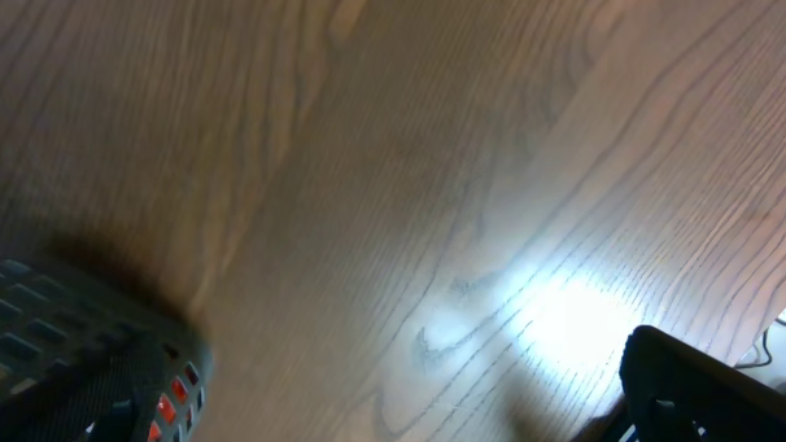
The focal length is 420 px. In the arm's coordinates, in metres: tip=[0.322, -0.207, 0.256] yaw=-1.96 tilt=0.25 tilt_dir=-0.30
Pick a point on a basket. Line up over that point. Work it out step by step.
Basket: at (40, 354)
Where the gripper would land: (404, 194)
Offset right in the image ≈ -0.258 m
Offset up in the image ≈ -0.106 m
Image right, in the arm's axes = (cos(yaw), sin(yaw)) = (cos(-1.96), sin(-1.96)) = (-0.379, -0.925)
Image up, in the arm's axes = (-sin(yaw), cos(yaw)) = (0.925, -0.379)
Move = offset right * image right + offset up * image up = -0.258 * (-0.379, -0.925) + (-0.106) * (0.925, -0.379) = (0.000, 0.279) m
New position = tip + move = (0.322, -0.207) + (0.000, 0.279) = (0.322, 0.072) m
Length of the move = sqrt(0.000^2 + 0.279^2) = 0.279 m
Lined up already (within 0.02 m)? 0.279 >= 0.02, so no
